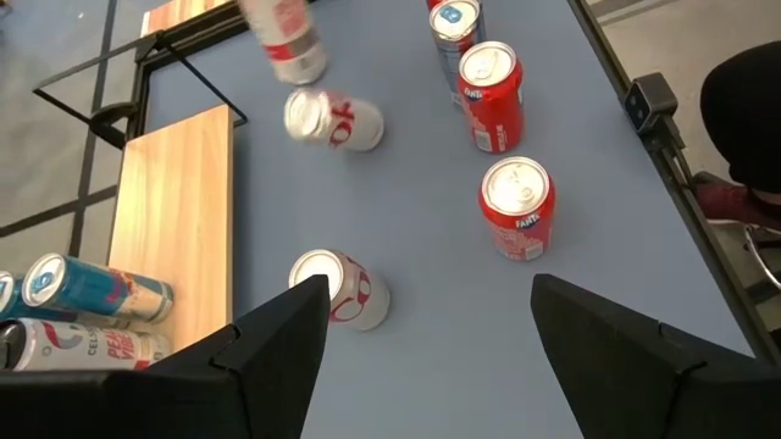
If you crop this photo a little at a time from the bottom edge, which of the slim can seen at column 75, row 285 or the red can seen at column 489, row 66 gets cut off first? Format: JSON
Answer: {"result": "the slim can"}
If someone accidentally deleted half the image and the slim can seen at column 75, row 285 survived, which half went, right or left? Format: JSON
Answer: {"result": "right"}
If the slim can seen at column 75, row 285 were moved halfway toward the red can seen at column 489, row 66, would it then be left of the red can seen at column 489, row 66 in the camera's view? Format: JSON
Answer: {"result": "yes"}
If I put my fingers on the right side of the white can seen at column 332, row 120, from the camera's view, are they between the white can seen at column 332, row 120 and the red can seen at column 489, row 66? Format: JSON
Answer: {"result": "yes"}
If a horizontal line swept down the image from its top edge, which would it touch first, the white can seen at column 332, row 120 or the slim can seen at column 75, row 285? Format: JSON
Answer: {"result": "the white can"}
